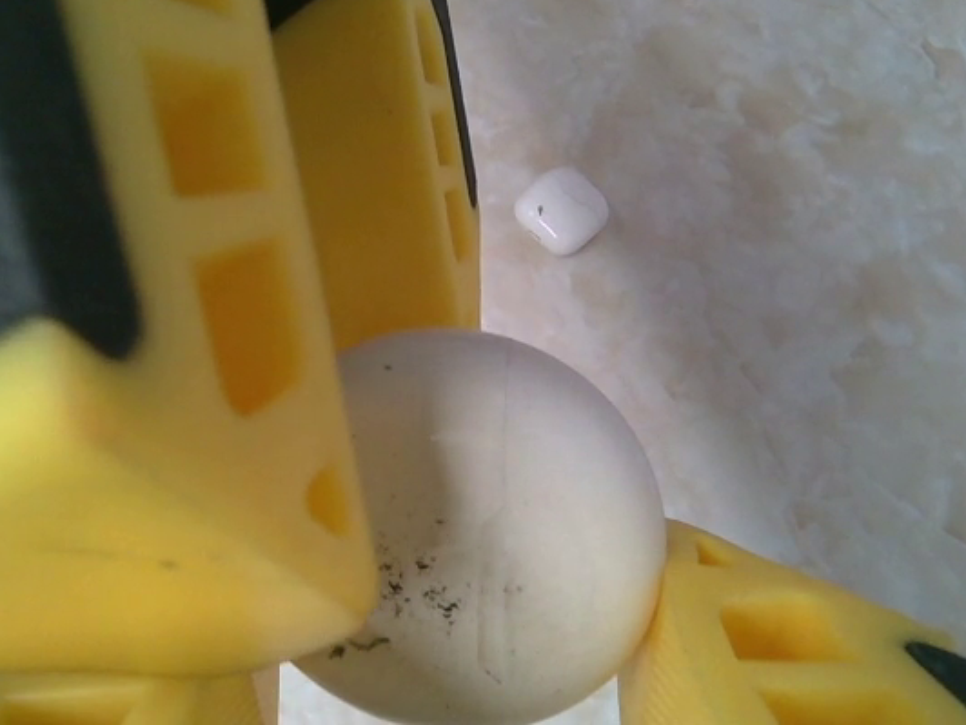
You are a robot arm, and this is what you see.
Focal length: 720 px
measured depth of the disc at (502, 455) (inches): 2.7
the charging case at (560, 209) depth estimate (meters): 0.389
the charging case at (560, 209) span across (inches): 1.8
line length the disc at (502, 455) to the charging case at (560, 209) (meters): 0.332
